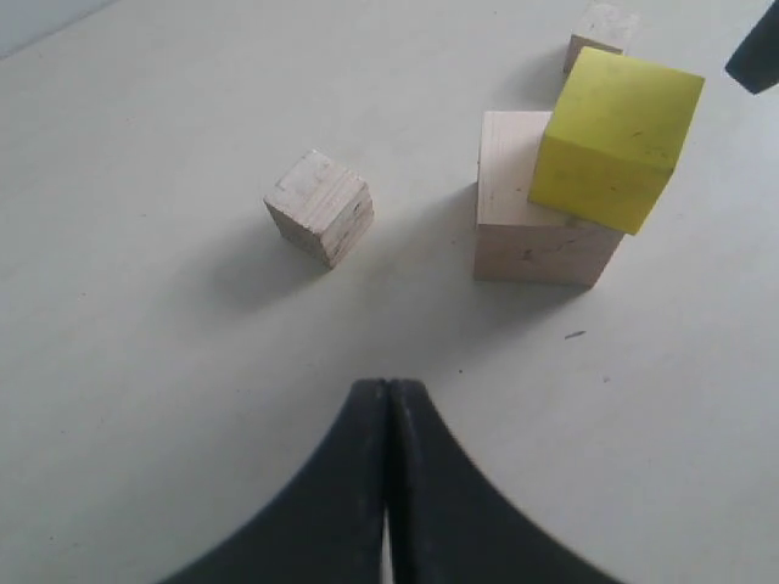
What's the actual width across the layered plywood cube at [320, 206]? No need to be exact. Use a full sentence.
A grasp on the layered plywood cube at [320, 206] requires a jaw opening of about 6 cm.
quick check: the layered plywood cube at [320, 206] or the bright yellow cube at [615, 134] closer to cam? Use a full sentence.
In the comparison between the layered plywood cube at [320, 206] and the bright yellow cube at [615, 134], the closer to the camera is the bright yellow cube.
How much is the distance from the bright yellow cube at [615, 134] to the small tan cube at [606, 27]? No need to be exact. Use a full sentence.
The bright yellow cube at [615, 134] and the small tan cube at [606, 27] are 20 cm apart.
